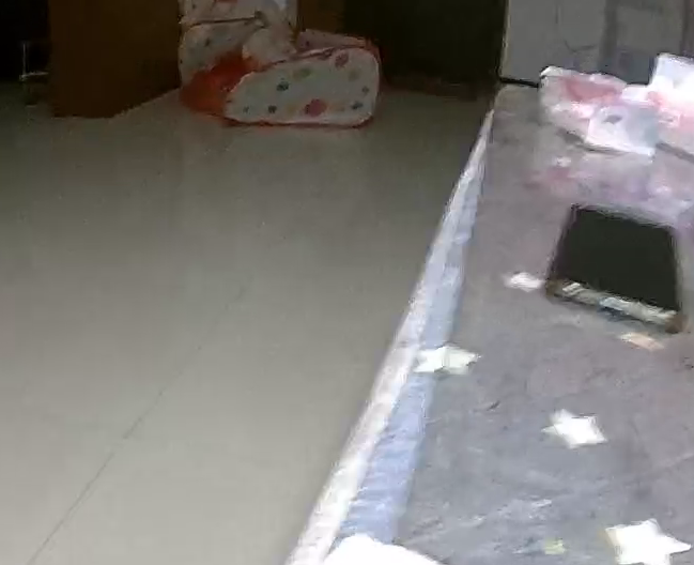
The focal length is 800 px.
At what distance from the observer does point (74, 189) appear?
2.634 meters

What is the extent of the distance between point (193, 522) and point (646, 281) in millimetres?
942

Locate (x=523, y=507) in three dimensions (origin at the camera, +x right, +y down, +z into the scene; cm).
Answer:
(5.9, 7.1, 24.9)

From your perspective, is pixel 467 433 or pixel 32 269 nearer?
pixel 467 433

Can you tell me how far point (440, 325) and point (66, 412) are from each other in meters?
1.228

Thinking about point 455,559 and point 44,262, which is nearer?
point 455,559

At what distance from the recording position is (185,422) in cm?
144.1

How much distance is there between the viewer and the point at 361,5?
472.6 centimetres

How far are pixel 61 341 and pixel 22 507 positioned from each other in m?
0.563

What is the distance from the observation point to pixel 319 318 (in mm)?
1879

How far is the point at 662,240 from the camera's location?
0.506 meters

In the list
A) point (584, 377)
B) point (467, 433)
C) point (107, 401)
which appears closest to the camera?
point (467, 433)

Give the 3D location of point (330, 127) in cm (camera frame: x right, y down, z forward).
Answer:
(-5.7, -70.7, 358.7)

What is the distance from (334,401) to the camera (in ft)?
5.111

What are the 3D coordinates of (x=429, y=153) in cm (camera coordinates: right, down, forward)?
(36.8, -57.2, 346.2)

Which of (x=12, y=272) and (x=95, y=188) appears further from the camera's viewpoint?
(x=95, y=188)

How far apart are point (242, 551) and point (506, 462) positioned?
96.4 cm

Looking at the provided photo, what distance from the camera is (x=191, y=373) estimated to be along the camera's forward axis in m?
1.596

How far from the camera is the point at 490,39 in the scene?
4760 mm

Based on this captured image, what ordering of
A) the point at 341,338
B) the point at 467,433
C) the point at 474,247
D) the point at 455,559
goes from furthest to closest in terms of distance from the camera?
the point at 341,338 > the point at 474,247 > the point at 467,433 > the point at 455,559

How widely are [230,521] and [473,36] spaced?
4.162 meters

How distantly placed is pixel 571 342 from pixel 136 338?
1464 mm

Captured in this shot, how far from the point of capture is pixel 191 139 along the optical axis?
3.287 m
